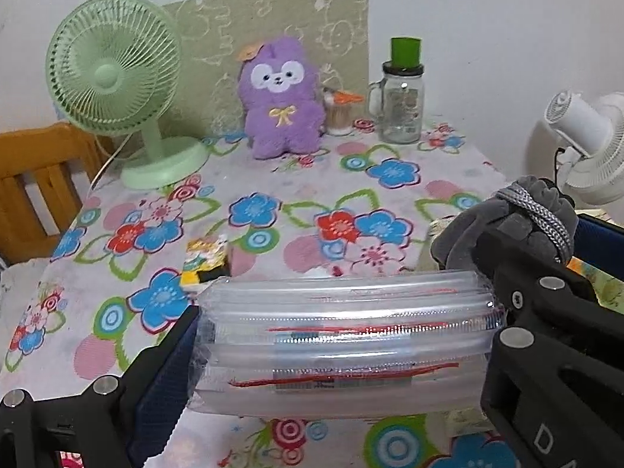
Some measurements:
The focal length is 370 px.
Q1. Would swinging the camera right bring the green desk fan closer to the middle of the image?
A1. no

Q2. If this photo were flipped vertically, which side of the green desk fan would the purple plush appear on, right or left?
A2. right

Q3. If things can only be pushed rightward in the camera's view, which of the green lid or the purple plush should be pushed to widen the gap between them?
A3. the green lid

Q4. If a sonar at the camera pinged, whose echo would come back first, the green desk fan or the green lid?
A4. the green desk fan

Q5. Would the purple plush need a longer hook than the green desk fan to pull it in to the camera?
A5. yes

